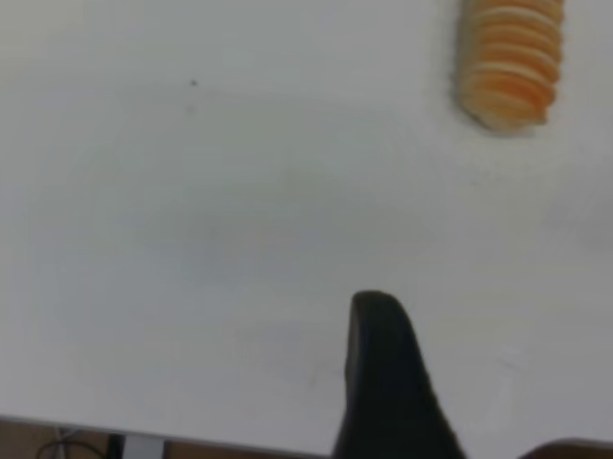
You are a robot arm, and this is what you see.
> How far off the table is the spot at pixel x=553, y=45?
Roughly 3.1 cm.
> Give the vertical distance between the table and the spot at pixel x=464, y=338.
Roughly 0.0 cm.
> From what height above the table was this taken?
Roughly 42.2 cm.
